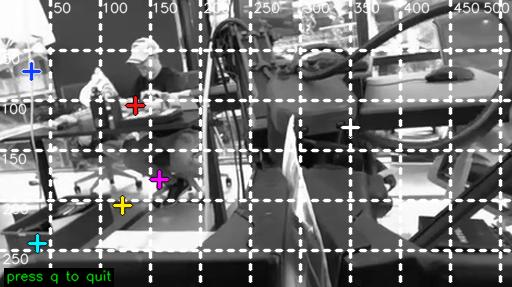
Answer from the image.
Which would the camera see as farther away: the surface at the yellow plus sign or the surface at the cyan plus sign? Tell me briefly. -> Looks like the surface at the yellow plus sign.
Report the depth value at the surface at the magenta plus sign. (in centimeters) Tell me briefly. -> It's roughly 257 centimetres from the lens.
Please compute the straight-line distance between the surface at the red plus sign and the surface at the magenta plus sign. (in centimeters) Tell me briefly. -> Close to 67 centimetres.
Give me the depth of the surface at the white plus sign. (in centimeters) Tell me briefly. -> It's roughly 27 centimetres from the lens.
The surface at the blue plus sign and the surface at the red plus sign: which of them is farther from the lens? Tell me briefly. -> I'd go with the surface at the blue plus sign.
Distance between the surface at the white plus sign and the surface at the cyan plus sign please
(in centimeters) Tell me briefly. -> Roughly 237 centimetres.
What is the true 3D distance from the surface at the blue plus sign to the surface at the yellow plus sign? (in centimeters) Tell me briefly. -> About 174 centimetres, straight-line.
